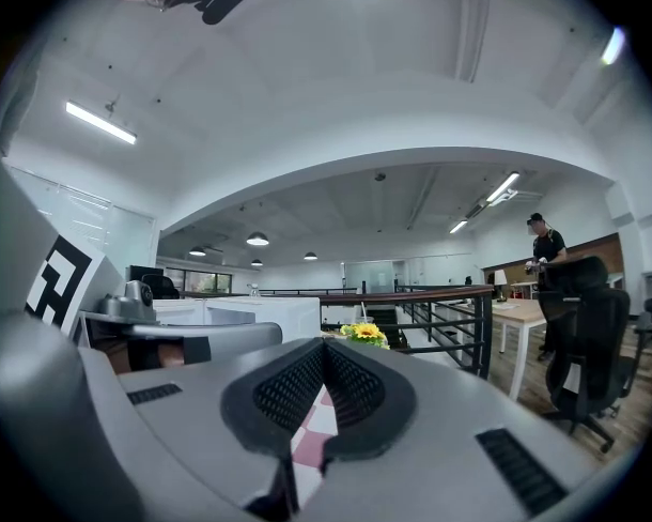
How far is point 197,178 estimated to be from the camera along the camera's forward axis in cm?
207.7

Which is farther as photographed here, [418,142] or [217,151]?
[217,151]

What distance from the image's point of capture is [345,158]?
1240 millimetres

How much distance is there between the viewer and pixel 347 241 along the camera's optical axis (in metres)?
4.76

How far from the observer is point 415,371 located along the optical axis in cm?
6.1

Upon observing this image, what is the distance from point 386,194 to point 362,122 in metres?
2.39

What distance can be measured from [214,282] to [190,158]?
3659mm

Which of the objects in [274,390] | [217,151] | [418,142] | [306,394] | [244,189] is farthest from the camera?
[217,151]

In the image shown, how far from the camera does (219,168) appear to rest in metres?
1.86

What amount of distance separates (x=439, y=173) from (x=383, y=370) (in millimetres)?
3795

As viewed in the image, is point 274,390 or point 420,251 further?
point 420,251

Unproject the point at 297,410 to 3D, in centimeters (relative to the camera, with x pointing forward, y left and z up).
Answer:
(7.3, 1.7, -8.6)

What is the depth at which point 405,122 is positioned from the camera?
3.600 ft

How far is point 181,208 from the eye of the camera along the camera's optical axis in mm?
2180

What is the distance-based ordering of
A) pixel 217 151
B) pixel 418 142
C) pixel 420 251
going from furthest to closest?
pixel 420 251 > pixel 217 151 > pixel 418 142

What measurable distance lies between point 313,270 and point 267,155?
11.633 feet

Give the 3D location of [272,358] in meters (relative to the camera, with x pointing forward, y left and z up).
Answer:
(0.074, 0.028, -0.051)

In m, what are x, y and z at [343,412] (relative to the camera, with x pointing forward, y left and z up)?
(0.077, -0.011, -0.093)

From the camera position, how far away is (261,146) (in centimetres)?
160.7

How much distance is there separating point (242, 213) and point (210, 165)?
181.3 cm

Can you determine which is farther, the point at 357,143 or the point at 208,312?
the point at 357,143

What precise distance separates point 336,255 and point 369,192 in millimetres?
2081

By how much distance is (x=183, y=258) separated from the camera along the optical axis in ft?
13.42
